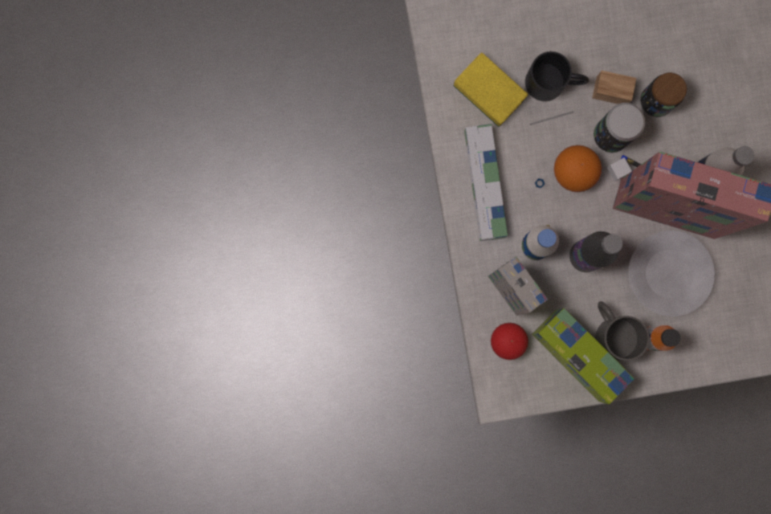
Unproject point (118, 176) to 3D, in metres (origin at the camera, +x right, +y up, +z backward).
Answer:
(-0.659, 0.199, -2.749)

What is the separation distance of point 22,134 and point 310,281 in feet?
2.626

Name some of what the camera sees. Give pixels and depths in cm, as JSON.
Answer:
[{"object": "box", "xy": [693, 197], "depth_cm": 172.3}]

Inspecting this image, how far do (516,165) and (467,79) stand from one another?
0.584 feet

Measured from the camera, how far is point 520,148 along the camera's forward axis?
6.594ft

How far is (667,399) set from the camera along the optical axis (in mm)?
2711

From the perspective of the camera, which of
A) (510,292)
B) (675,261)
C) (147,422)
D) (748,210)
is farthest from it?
(147,422)

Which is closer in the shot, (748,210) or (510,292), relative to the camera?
(748,210)

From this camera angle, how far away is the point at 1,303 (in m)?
2.720

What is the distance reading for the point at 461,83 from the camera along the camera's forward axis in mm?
1986

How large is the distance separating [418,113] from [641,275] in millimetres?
951

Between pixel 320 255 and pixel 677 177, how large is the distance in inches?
46.71

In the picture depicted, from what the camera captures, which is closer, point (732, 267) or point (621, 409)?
point (732, 267)

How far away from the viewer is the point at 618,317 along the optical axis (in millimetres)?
1903

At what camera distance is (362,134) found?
108.72 inches

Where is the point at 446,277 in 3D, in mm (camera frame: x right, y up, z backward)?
(149, -50, -2733)

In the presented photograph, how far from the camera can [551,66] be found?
2019 millimetres

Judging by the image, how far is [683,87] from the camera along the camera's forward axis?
75.67 inches
